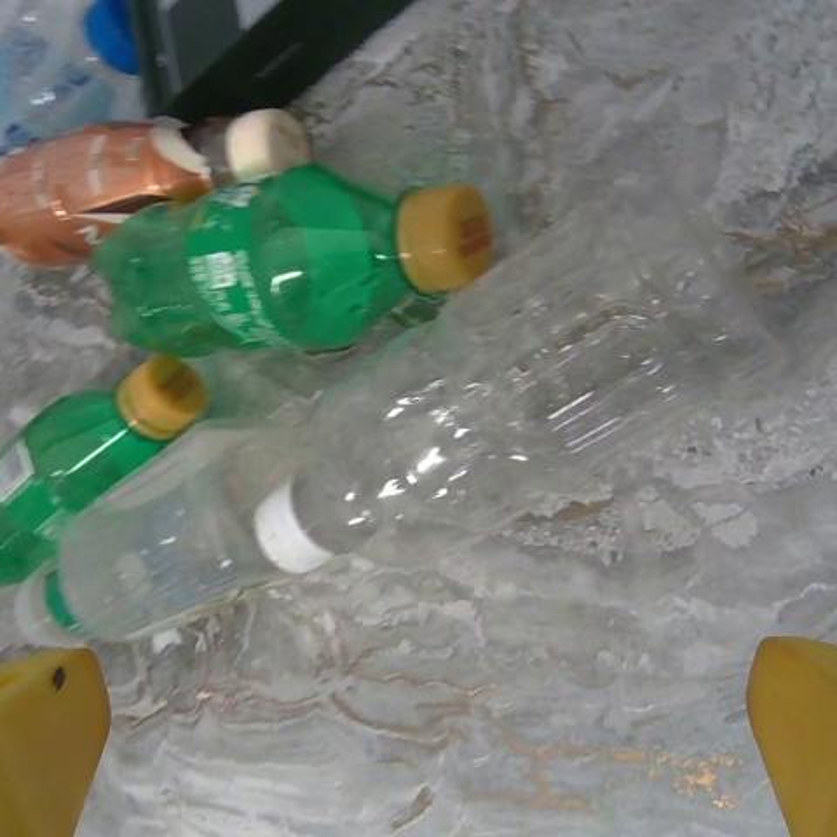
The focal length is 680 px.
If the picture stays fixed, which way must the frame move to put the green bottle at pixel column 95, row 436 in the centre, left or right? Left
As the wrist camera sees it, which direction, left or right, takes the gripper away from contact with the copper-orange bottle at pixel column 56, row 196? Right
